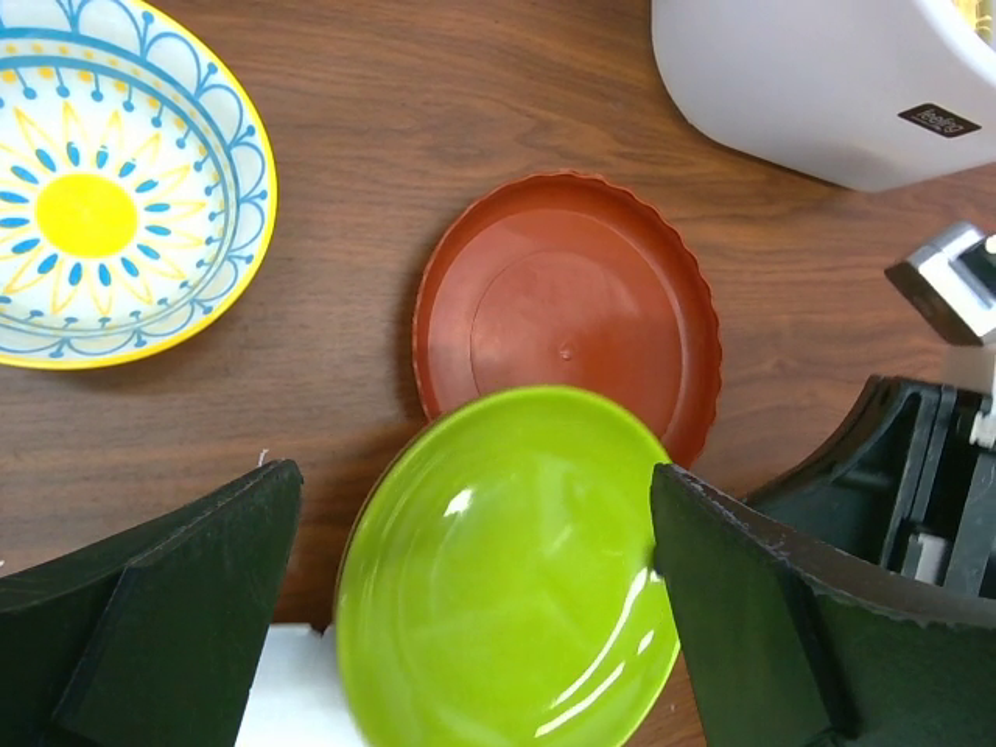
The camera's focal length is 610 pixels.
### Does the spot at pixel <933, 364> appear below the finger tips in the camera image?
no

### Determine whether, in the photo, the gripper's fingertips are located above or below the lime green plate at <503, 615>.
above

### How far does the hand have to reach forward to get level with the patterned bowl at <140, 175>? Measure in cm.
12.6 centimetres

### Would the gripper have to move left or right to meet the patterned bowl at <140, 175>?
left

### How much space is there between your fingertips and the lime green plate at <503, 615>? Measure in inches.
4.0 inches

